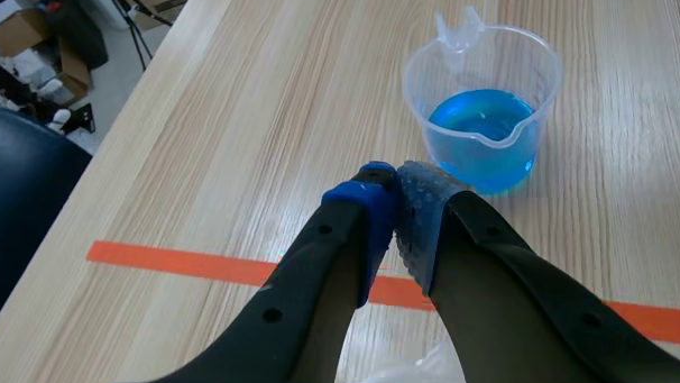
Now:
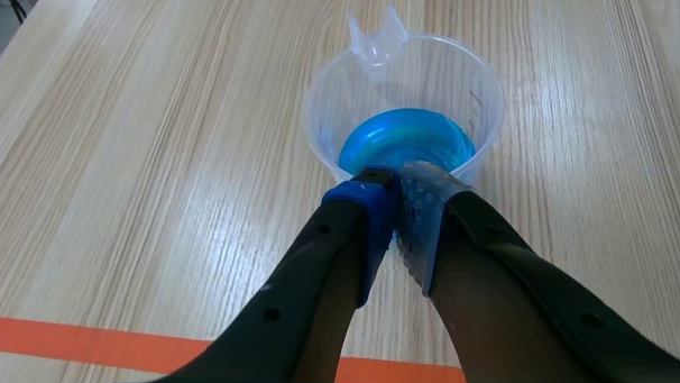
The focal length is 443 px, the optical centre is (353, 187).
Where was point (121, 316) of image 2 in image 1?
[251, 248]
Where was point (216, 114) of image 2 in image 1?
[321, 100]
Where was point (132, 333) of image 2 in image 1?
[260, 261]
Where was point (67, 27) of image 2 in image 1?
[200, 36]
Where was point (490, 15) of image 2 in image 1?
[557, 14]
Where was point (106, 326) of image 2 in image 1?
[239, 255]
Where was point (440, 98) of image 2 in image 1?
[510, 78]
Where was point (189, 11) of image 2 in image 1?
[296, 21]
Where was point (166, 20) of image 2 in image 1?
[278, 28]
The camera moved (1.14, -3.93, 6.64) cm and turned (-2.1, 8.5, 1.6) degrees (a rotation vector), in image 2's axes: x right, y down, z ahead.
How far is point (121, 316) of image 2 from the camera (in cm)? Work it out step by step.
Same point in image 1: (251, 248)
Lens distortion: small
Corrected for the turn = (251, 248) rotated by (2.1, -8.5, -1.6) degrees = (181, 238)
Parallax in y = 238 - 316 = -78 px
Pixels from centre = 238 - 187 = 51 px
Depth = (focal length * move down - pixels from centre * move ahead) / parallax = (443 * (-3.93) - 51 * 6.64) / (-78) = (-1740.99 - 338.64) / (-78) = -2079.63 / (-78) = 26.7 cm
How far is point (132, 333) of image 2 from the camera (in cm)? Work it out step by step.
Same point in image 1: (260, 261)
Lens distortion: small
Corrected for the turn = (260, 261) rotated by (2.1, -8.5, -1.6) degrees = (191, 251)
Parallax in y = 251 - 333 = -82 px
Pixels from centre = 251 - 187 = 64 px
Depth = (focal length * move down - pixels from centre * move ahead) / parallax = (443 * (-3.93) - 64 * 6.64) / (-82) = (-1740.99 - 424.96) / (-82) = -2165.95 / (-82) = 26.4 cm
